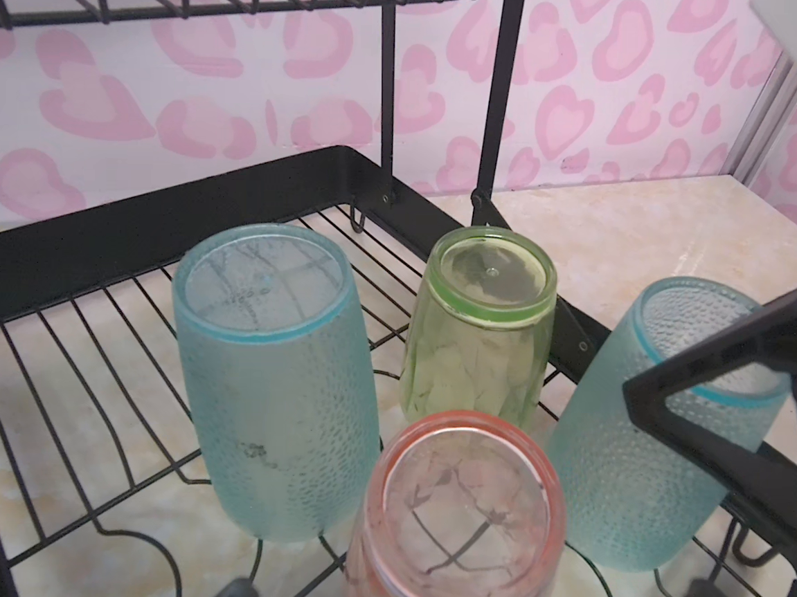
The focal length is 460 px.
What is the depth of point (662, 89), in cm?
54.0
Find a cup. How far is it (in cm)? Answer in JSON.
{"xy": [268, 313], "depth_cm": 14.8}
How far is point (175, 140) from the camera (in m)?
0.398
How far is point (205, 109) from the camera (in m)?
0.391
